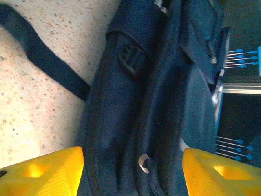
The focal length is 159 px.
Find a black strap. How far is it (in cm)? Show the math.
Pixel: (40, 61)
Endpoints: (32, 62), (47, 47)
Span in pixels = sqrt((47 - 32)^2 + (62 - 47)^2) = 21 px
Actual span: about 2.3 cm
Depth = focal length * actual span / span in pixels = 159 * 2.3 / 21 = 17.4 cm
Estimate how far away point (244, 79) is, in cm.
72.4
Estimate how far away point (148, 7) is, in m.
0.186
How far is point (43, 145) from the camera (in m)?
0.172
